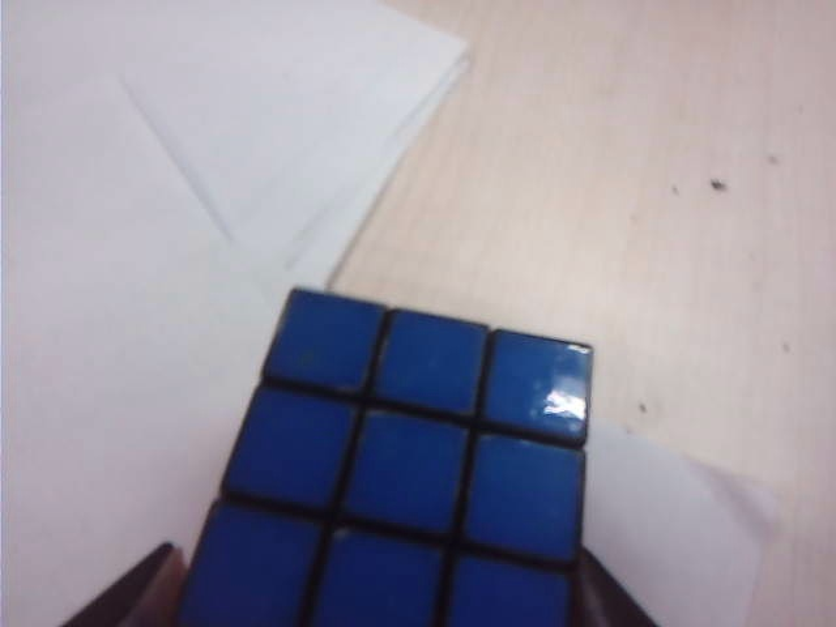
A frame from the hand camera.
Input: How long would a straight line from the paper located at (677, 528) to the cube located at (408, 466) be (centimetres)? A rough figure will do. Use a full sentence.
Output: Taking depth into account, the paper located at (677, 528) and the cube located at (408, 466) are 9 cm apart.
